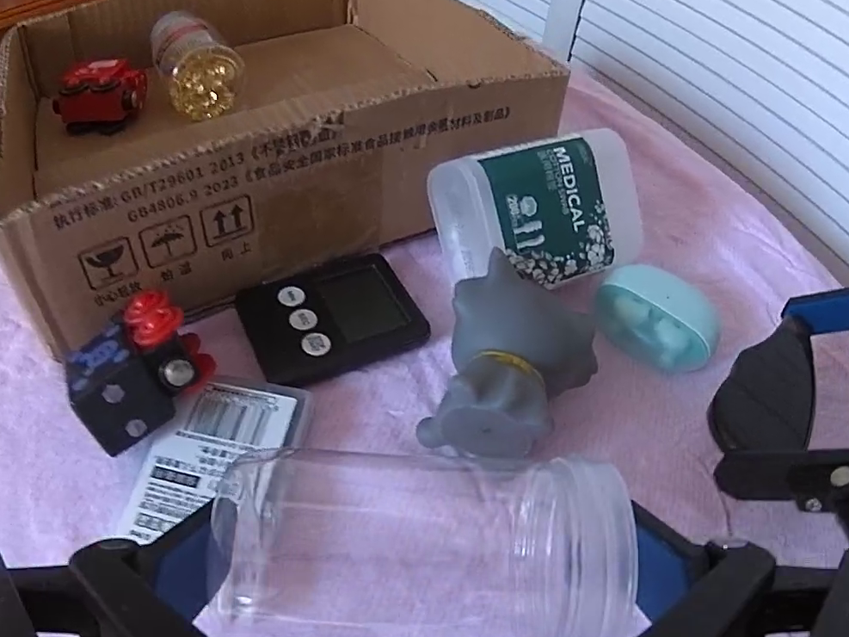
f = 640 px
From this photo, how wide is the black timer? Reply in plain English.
To fit around the black timer, the fingers should spread 6.8 centimeters.
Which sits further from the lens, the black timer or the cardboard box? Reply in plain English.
Of the pair the cardboard box and the black timer, the one farther out is the cardboard box.
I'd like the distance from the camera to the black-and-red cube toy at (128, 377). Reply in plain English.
The black-and-red cube toy at (128, 377) appears at a camera distance of 19.5 centimeters.
